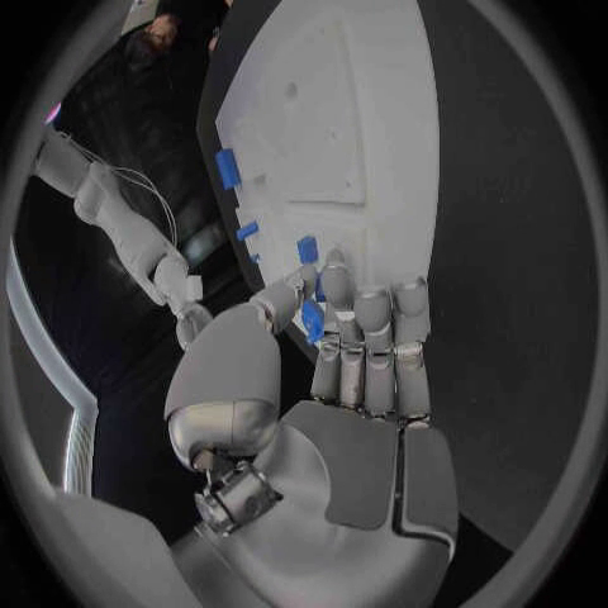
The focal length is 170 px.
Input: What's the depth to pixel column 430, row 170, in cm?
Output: approximately 7.0 cm
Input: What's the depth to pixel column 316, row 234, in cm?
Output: approximately 17.0 cm
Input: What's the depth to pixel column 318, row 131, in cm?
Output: approximately 10.4 cm
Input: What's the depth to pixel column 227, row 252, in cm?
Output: approximately 110.6 cm
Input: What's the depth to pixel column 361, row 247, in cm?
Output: approximately 13.1 cm
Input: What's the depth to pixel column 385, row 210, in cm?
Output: approximately 10.4 cm
